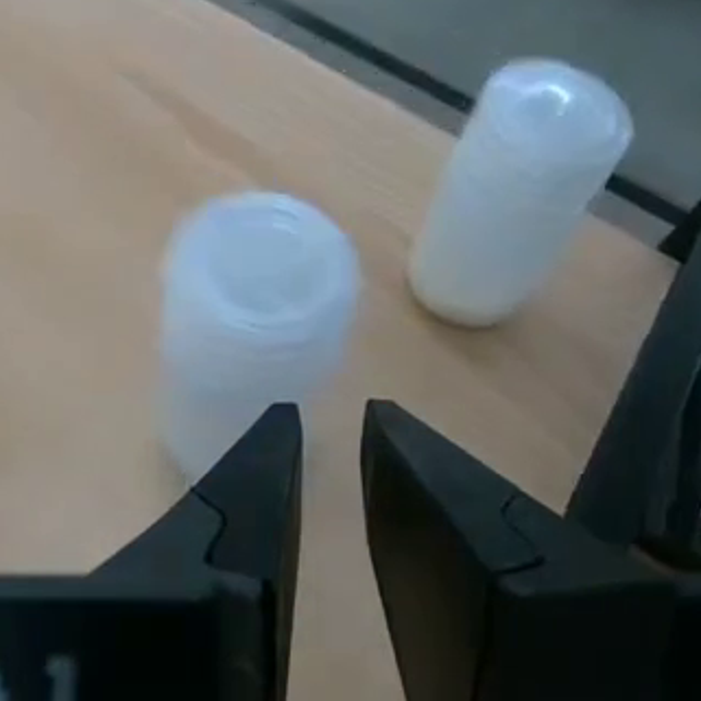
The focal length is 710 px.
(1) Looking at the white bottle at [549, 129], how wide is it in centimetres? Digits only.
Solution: 3.2
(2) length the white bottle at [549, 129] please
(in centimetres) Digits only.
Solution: 6.5
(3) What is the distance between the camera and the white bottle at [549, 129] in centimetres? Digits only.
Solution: 14.4
